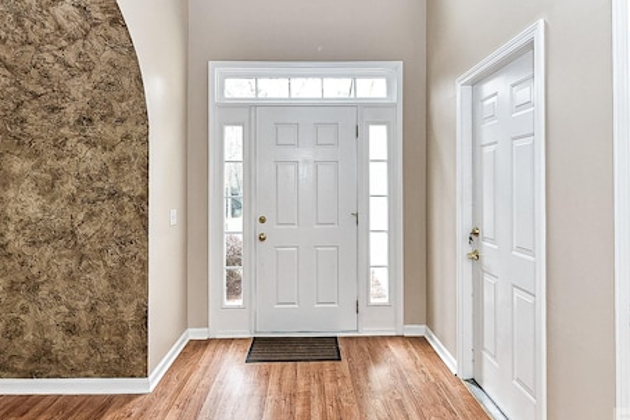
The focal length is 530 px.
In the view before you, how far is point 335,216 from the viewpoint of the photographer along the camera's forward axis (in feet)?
14.4

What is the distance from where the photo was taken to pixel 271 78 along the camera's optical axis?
437 centimetres

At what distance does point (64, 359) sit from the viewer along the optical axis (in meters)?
3.22

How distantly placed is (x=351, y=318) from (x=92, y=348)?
2.06 m

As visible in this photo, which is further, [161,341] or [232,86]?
[232,86]

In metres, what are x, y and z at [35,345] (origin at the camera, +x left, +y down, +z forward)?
(1.69, 0.82, 3.20)

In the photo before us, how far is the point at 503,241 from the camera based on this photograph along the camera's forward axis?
289 cm

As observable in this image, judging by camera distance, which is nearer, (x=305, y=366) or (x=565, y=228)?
(x=565, y=228)

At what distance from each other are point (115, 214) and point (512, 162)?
90.3 inches

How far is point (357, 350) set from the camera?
4054 millimetres

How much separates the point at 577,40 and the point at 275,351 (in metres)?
2.99

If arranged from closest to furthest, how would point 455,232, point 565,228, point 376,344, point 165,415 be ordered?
point 565,228 → point 165,415 → point 455,232 → point 376,344

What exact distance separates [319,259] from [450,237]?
3.91 feet

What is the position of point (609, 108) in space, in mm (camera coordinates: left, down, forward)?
(-958, -330, 1706)

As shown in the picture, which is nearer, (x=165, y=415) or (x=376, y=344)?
(x=165, y=415)

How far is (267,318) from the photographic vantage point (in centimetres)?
442

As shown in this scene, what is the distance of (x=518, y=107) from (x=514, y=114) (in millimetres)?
53

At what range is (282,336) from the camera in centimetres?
438

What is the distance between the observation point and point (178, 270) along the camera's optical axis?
13.3ft

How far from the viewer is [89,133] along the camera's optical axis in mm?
3136

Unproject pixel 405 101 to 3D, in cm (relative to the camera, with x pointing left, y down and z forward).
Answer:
(-76, -90, 437)

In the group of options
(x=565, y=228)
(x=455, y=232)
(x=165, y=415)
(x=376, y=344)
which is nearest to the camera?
(x=565, y=228)

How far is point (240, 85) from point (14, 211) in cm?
200
